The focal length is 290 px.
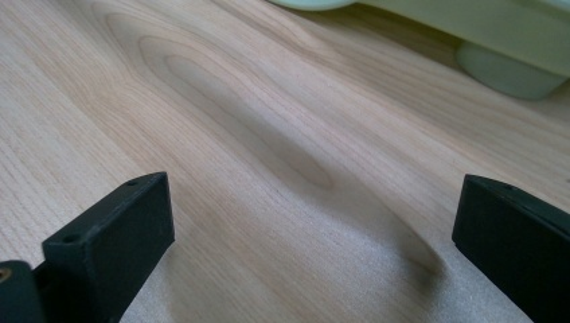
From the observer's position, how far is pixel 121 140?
119 millimetres

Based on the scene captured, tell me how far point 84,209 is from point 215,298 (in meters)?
0.058

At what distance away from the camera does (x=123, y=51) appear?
0.146 m

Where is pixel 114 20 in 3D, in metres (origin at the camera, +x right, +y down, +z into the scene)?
(-0.093, -0.077, 0.158)

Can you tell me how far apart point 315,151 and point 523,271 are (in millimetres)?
74

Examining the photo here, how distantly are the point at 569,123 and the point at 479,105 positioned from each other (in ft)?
0.130

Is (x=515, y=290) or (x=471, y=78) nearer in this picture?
(x=515, y=290)

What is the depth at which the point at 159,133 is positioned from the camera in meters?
0.122

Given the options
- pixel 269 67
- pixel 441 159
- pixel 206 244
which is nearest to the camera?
pixel 206 244

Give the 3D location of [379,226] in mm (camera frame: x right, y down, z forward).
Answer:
(34, 23, 105)

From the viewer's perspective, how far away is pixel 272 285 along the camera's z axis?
0.306 feet

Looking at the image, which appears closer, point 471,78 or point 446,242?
point 446,242

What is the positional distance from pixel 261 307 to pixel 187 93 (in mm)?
95

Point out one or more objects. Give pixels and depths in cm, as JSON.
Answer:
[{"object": "basket", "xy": [471, 27], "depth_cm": 12.1}]

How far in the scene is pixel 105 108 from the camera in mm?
128

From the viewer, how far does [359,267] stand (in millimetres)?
97

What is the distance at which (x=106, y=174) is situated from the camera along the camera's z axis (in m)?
0.112

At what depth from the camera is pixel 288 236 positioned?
4.01 inches
